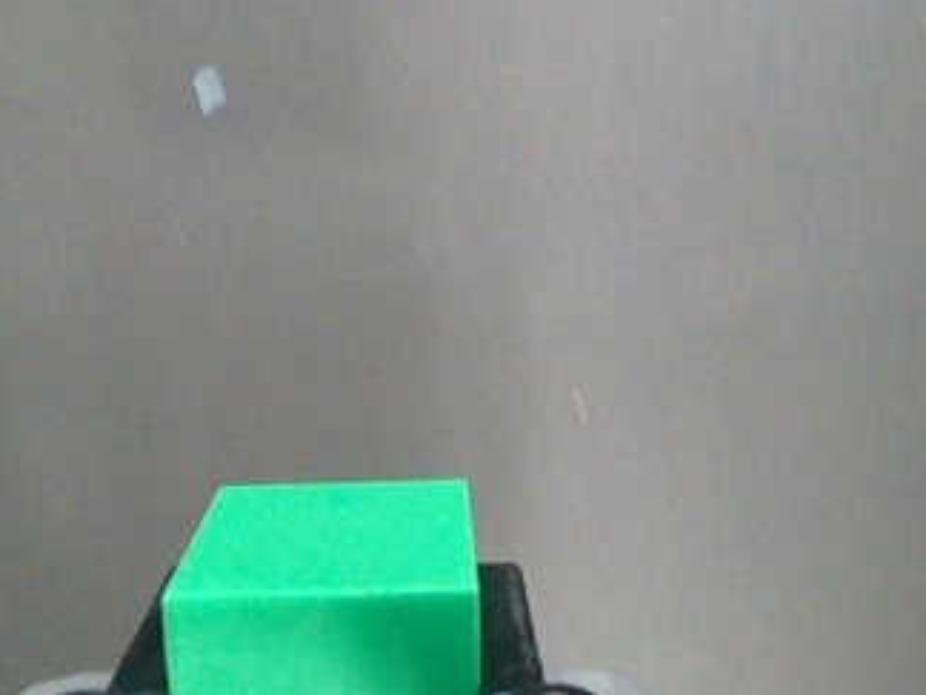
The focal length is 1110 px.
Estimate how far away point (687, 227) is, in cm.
25.7
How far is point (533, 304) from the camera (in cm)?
26.1
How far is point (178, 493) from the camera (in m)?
0.272
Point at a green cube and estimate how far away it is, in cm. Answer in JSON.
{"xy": [324, 602], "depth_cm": 12.0}
